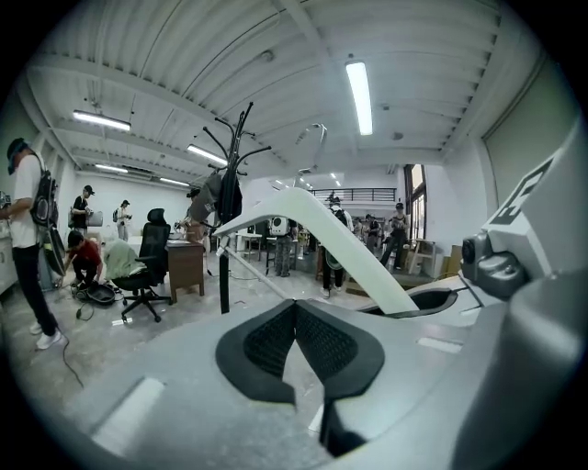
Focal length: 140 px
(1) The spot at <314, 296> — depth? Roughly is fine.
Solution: The spot at <314, 296> lies at roughly 2.2 m from the camera.
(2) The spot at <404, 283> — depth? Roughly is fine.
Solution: The spot at <404, 283> lies at roughly 2.2 m from the camera.
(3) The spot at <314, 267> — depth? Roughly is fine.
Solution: The spot at <314, 267> lies at roughly 3.3 m from the camera.
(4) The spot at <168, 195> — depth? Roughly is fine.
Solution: The spot at <168, 195> lies at roughly 4.0 m from the camera.
